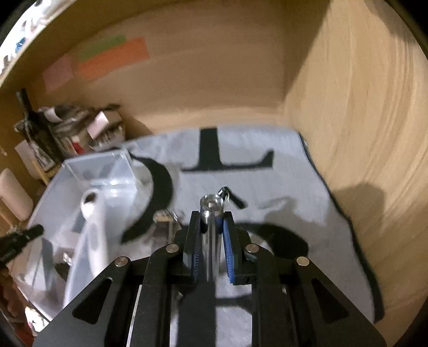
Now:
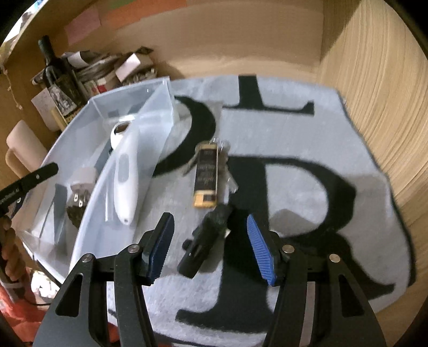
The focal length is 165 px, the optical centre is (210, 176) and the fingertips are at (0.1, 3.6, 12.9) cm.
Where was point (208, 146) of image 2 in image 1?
[162, 219]
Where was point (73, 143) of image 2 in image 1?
[54, 204]
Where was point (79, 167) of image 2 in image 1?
[61, 225]
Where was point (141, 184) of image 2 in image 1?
[111, 250]
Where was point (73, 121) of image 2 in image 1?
[52, 184]
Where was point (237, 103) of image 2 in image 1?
[196, 164]
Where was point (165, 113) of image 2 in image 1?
[128, 180]
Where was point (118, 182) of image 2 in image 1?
[92, 249]
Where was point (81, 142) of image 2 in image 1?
[61, 203]
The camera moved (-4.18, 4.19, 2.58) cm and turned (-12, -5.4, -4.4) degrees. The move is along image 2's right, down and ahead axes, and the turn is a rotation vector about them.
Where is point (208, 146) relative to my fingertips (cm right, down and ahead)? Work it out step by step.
Match in image 1: (162, 219)
Lens distortion: small
Corrected for the turn = (162, 219) rotated by (12, 5.4, 4.4) degrees = (178, 180)
Disparity in y = 180 - 146 = 34 px
Pixels from centre = 180 - 176 = 4 px
Depth = (focal length * move down - pixels from centre * move ahead) / disparity = (165 * 4.19 - 4 * 2.58) / 34 = (691.35 - 10.32) / 34 = 681.03 / 34 = 20.0 cm
Right of the camera = (x - centre x) * depth / focal length = (208 - 210) * 20.0 / 165 = -0.2 cm
Down from the camera = (y - centre y) * depth / focal length = (146 - 176) * 20.0 / 165 = -3.6 cm
Offset = (right, down, depth) - fingertips = (-0.2, -3.6, 20.0) - (0.1, 3.6, 12.9) = (-0.3, -7.2, 7.1) cm
Between the fingers? no
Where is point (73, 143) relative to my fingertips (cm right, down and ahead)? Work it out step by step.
Match in image 1: (54, 204)
Lens distortion: too large to triangulate
Estimated depth ≈ 19.7 cm
Right of the camera ≈ -22.3 cm
Down from the camera ≈ -5.5 cm
Offset = (right, down, depth) - fingertips = (-22.3, -5.5, 19.7) - (0.1, 3.6, 12.9) = (-22.4, -9.1, 6.8) cm
Between the fingers? no
